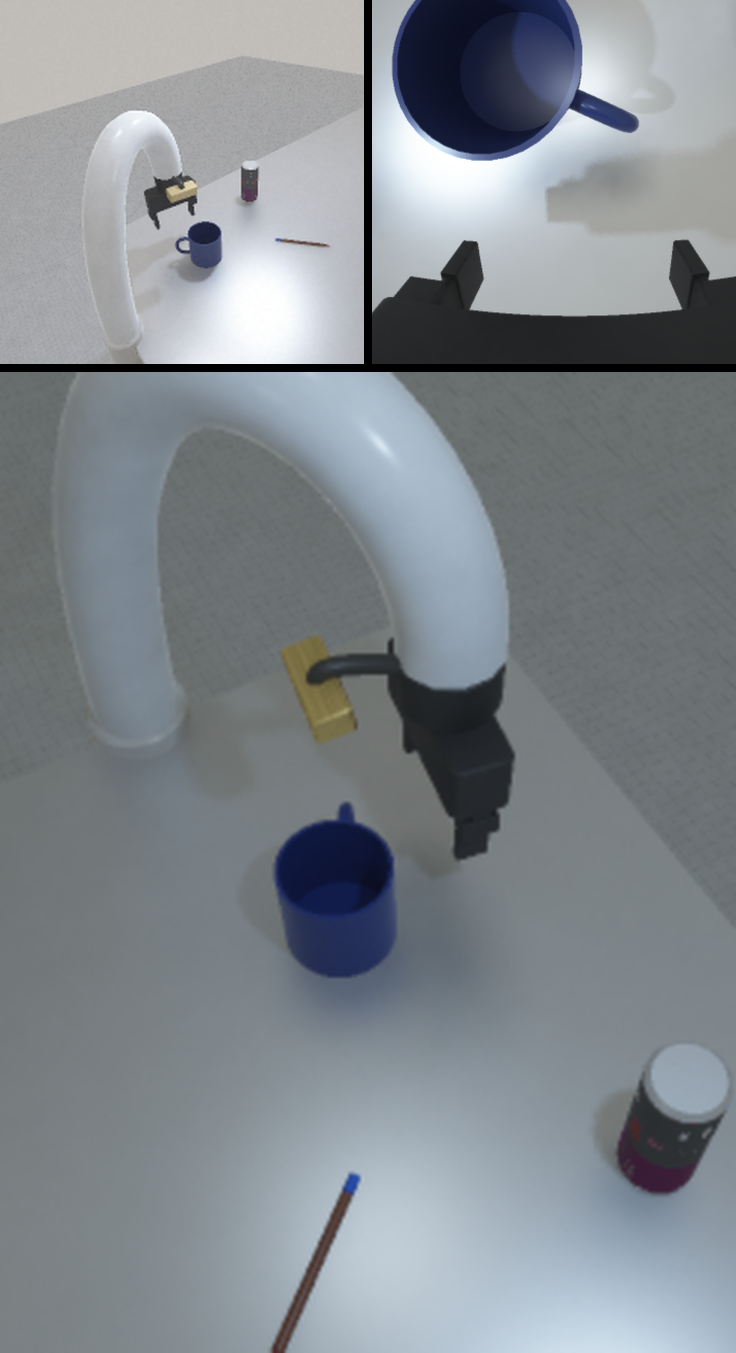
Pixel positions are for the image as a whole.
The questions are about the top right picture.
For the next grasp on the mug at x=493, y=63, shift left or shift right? Left!
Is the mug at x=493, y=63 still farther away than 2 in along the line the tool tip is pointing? yes
